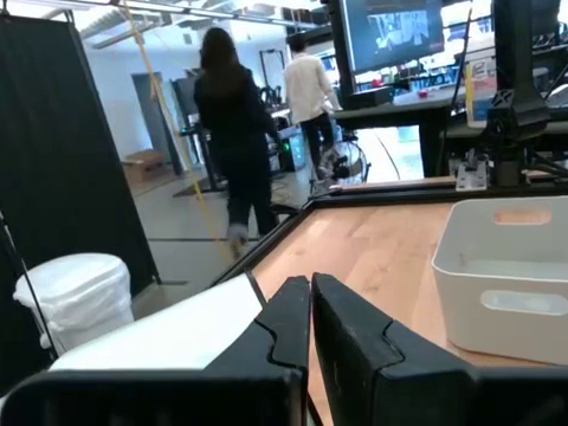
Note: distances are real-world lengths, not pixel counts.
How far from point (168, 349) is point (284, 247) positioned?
514 millimetres

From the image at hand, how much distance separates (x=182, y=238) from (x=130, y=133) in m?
2.05

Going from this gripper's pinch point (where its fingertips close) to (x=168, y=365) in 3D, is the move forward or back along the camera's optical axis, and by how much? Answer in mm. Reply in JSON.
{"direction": "forward", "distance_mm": 27}

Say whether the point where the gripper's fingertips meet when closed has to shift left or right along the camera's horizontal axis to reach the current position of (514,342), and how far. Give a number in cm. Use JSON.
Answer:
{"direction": "right", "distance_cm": 18.2}

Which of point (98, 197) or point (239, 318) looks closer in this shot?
point (239, 318)

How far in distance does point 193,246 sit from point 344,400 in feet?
10.26

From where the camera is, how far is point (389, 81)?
130.2 centimetres

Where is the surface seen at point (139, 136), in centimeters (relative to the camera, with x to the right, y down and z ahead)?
(-181.6, -95.3, 472.4)

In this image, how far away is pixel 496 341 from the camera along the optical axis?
32.3 cm

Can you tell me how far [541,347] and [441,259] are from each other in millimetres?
109

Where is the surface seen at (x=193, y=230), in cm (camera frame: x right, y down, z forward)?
(-83.9, 15.8, 351.1)

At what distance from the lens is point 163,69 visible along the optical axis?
4.73 m

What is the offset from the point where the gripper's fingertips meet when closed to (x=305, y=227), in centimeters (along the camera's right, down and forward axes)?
(3.4, 0.8, 62.0)

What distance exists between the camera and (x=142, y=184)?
15.622 ft

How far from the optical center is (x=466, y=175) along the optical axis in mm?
733

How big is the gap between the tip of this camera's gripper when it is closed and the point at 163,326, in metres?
0.07

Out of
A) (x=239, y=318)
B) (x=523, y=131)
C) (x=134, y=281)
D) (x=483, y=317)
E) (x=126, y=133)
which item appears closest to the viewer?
(x=239, y=318)

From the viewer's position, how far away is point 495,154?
667 millimetres

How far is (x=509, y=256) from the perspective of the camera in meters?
0.46

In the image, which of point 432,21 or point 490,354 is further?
point 432,21

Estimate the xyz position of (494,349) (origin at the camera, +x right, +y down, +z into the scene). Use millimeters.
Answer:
(177, 116, 328)

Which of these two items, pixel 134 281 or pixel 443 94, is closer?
pixel 443 94

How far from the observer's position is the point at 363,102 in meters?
1.27

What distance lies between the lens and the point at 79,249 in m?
2.05

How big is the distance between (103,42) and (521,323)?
16.546 ft

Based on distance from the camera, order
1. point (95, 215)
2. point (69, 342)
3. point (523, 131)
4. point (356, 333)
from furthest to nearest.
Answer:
point (95, 215)
point (69, 342)
point (523, 131)
point (356, 333)

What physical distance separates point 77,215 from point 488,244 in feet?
6.91
